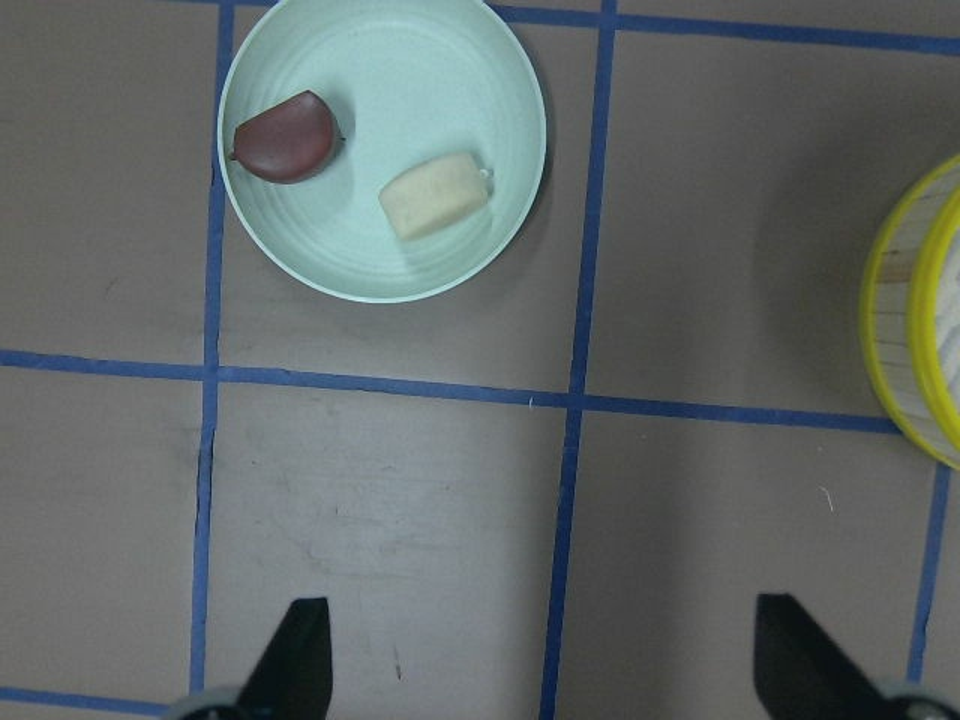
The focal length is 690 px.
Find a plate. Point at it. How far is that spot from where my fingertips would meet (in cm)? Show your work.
Where the fingertips would meet: pixel (537, 611), depth ≈ 16.0 cm
Plate: pixel (422, 81), depth ≈ 43.5 cm
Ahead = object depth - fingertip depth = 43.5 - 16.0 = 27.5 cm
Right of the fingertips ≈ -5.2 cm
Down from the fingertips ≈ -23.2 cm
Total distance = √(ahead² + right² + down²) = √(27.5² + (-5.2)² + (-23.2)²) = 36.4 cm
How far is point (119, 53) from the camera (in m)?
0.442
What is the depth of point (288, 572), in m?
0.465
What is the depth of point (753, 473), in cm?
44.9
